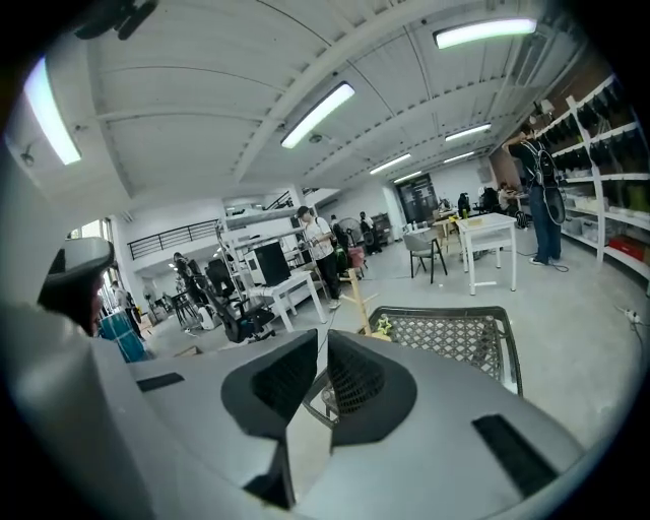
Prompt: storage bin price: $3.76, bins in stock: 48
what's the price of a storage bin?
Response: it's $3.76

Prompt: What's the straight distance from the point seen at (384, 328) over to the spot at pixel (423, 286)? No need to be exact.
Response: 1.7 metres

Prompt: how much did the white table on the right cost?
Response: can't tell what it cost just from the photo.

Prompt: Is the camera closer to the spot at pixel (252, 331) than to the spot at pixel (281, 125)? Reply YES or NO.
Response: YES

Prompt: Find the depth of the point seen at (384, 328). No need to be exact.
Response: 0.7 metres

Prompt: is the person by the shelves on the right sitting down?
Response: no, they're standing up.

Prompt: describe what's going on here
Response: it's a wide fisheye view of a big, bright workshop with a pale floor and long ceiling lights. a few people are standing around among white tables, chairs and equipment, and there's shelving along the right side. the grey gripper fills the bottom of the view, with a dark mesh basket just past it.

